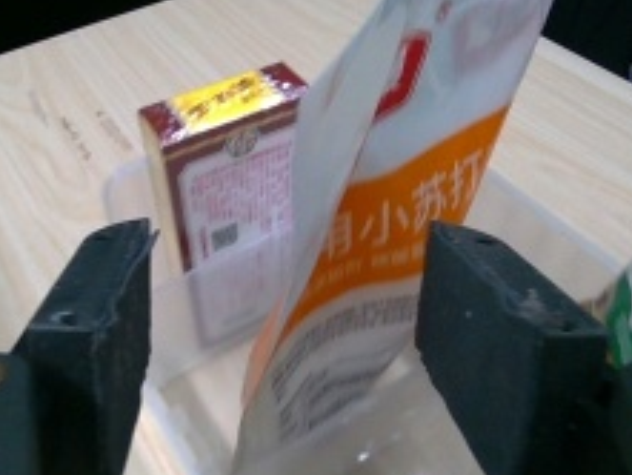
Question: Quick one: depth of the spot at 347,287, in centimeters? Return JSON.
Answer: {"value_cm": 16.6}

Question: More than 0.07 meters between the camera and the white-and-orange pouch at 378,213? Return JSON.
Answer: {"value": true}

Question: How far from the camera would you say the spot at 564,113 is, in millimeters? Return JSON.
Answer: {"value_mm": 425}

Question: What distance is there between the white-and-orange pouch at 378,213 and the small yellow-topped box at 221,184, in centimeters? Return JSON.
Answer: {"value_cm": 8.5}

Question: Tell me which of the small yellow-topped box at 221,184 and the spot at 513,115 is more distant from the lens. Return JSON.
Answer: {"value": "spot at 513,115"}

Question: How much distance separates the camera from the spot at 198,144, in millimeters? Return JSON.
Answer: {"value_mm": 203}

